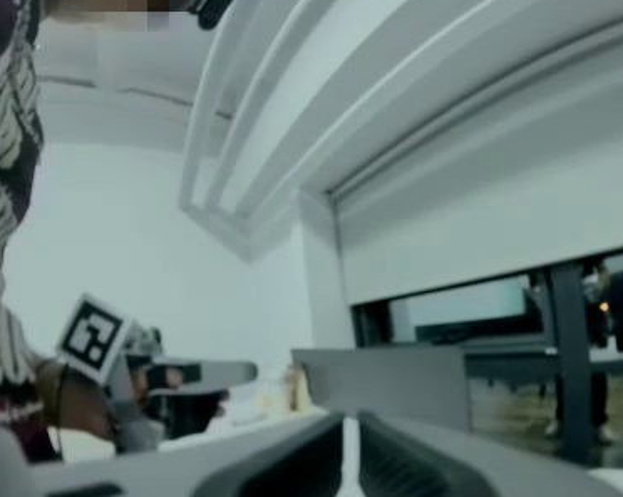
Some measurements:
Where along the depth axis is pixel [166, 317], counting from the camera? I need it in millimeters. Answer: 1498 millimeters.
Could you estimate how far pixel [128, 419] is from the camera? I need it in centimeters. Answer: 17.4 centimeters.
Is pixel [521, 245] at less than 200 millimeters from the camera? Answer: No.
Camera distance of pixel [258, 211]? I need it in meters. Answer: 1.824 meters.
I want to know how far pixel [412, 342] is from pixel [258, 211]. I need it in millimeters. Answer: 1345 millimeters.
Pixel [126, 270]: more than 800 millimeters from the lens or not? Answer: Yes.
